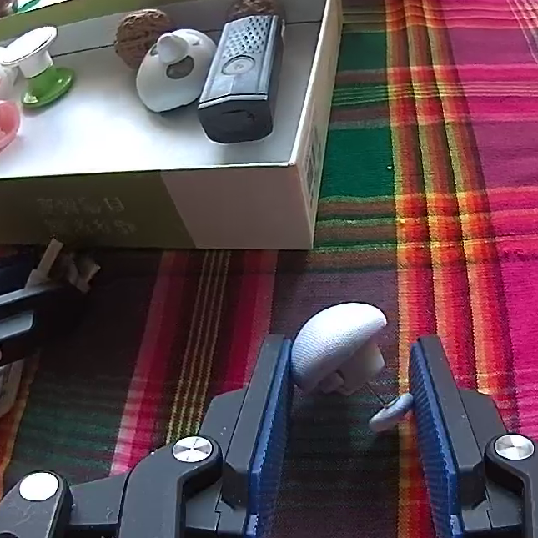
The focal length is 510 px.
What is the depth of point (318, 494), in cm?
11.1
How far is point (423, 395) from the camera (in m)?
0.099
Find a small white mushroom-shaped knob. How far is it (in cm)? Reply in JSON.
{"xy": [338, 356], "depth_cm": 10.8}
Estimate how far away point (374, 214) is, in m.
0.164
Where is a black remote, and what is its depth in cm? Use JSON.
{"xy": [235, 108], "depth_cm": 17.5}
